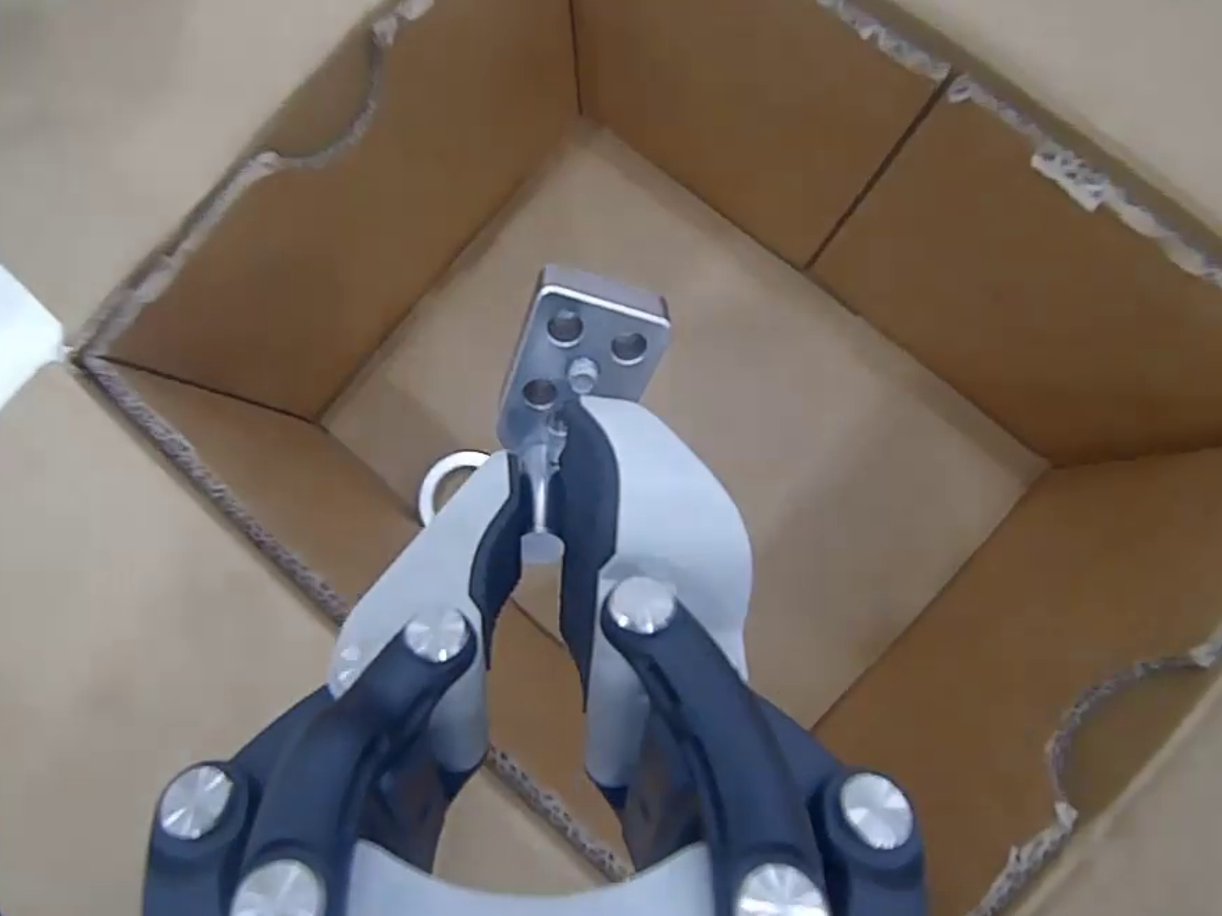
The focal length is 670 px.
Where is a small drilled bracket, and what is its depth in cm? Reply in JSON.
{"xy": [613, 327], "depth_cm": 12.5}
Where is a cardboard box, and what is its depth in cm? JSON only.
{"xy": [1021, 123], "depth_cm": 17.4}
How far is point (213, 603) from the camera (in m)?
0.184
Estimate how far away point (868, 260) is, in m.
0.279
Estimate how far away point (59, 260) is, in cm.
20.2
